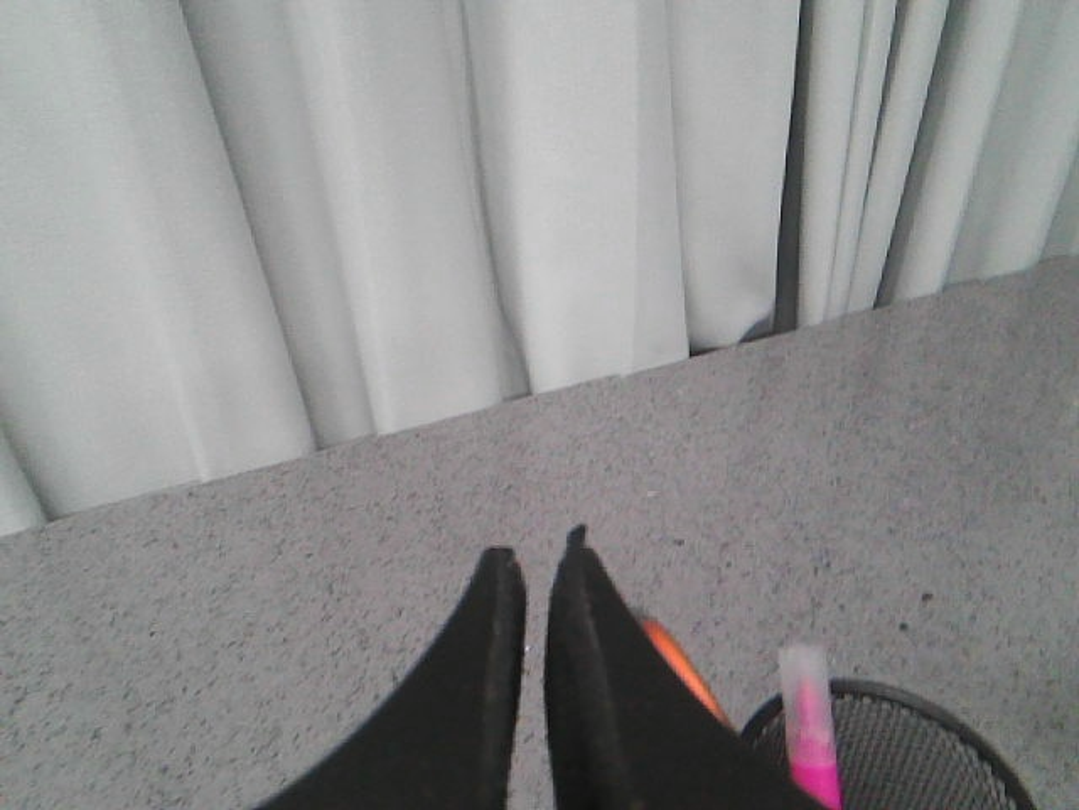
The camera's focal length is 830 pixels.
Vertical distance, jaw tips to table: 25.0 cm
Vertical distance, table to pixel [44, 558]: 0.0 cm
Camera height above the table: 34.1 cm
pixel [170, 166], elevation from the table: 20.2 cm
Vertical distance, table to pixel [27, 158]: 20.7 cm
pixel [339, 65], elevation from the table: 24.0 cm
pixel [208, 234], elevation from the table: 16.3 cm
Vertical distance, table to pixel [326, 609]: 0.0 cm
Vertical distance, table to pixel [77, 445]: 3.2 cm
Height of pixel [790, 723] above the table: 10.2 cm
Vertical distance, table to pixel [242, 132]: 20.4 cm
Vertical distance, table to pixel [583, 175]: 15.9 cm
